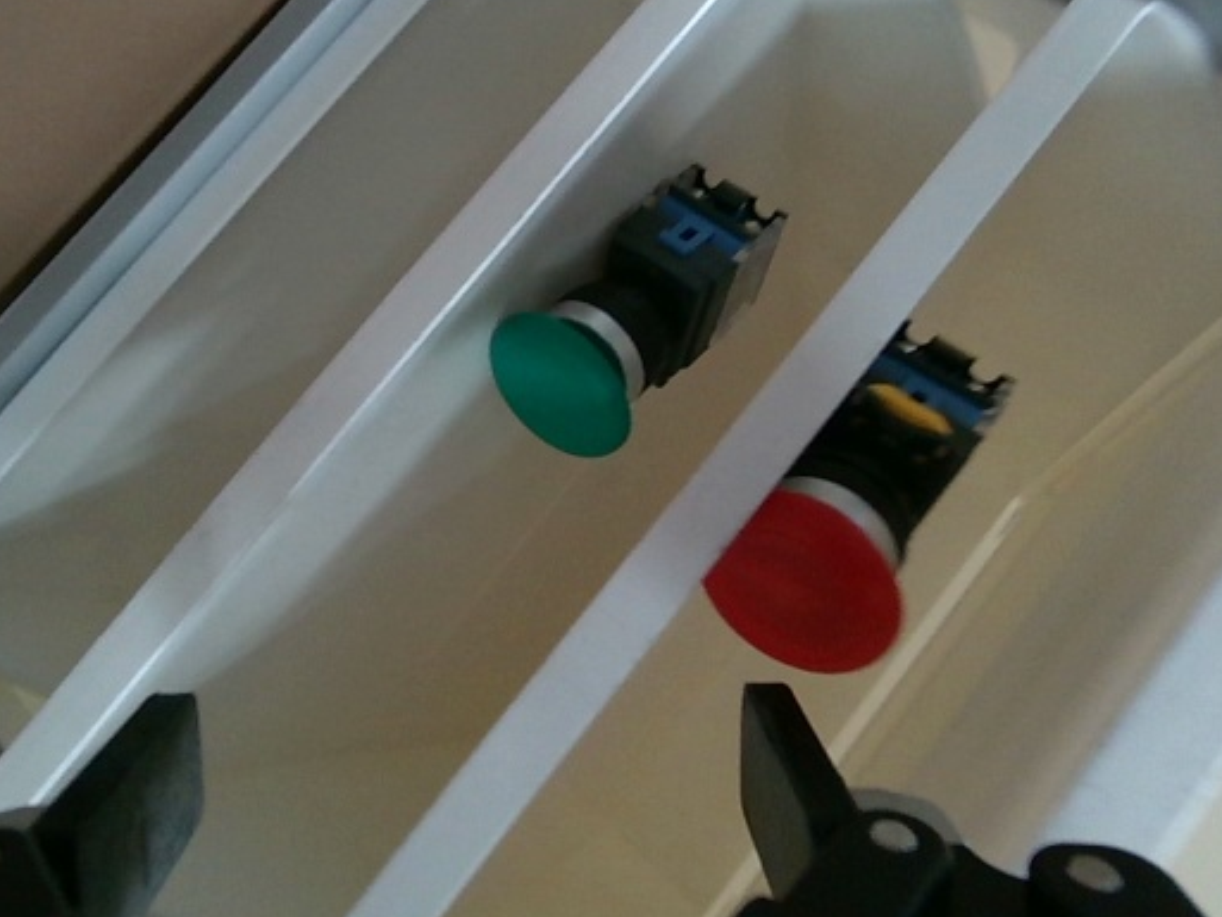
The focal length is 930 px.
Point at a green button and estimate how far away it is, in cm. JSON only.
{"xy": [560, 382], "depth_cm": 19.6}
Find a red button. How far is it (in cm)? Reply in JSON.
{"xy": [803, 575], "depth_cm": 17.3}
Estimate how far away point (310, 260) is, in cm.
22.7
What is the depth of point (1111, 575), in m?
0.18
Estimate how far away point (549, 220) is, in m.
0.18
